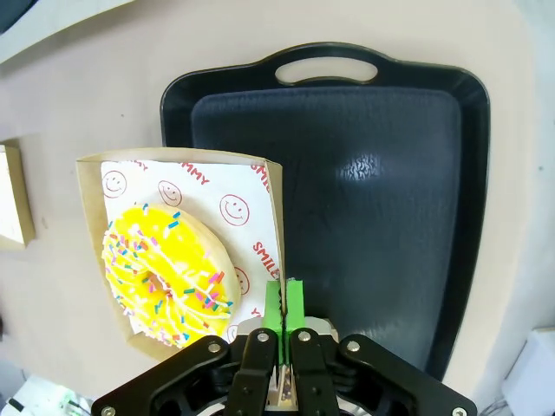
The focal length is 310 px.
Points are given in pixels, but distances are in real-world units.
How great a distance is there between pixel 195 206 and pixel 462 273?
261 millimetres

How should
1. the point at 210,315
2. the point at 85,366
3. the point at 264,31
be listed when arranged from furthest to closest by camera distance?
the point at 85,366 > the point at 264,31 > the point at 210,315

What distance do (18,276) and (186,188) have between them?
0.457 meters

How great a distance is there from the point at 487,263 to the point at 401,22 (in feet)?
0.853

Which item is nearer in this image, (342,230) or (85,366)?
(342,230)

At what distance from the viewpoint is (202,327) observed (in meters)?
0.165

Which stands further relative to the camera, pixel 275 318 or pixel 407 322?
pixel 407 322

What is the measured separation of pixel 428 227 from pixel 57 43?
1.505 feet

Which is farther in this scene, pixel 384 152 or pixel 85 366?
pixel 85 366

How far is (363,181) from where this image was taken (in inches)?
10.78

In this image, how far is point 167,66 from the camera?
10.45 inches

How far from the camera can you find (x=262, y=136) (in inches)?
10.74

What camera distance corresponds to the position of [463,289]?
0.274 meters

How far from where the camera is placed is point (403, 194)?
10.75 inches

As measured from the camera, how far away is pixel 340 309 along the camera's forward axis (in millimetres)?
316

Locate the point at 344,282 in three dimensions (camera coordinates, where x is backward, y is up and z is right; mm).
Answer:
(-305, -66, 66)

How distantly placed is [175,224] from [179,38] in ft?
0.679

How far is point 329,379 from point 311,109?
0.228 meters

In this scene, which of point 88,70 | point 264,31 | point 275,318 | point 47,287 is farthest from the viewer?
point 47,287

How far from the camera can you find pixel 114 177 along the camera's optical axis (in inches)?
6.65

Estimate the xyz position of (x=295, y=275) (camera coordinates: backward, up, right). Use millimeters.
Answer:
(-308, -59, 17)

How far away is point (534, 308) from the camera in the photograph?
29.7cm

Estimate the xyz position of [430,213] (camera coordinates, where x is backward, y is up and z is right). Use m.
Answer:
(-0.275, 0.002, 0.144)
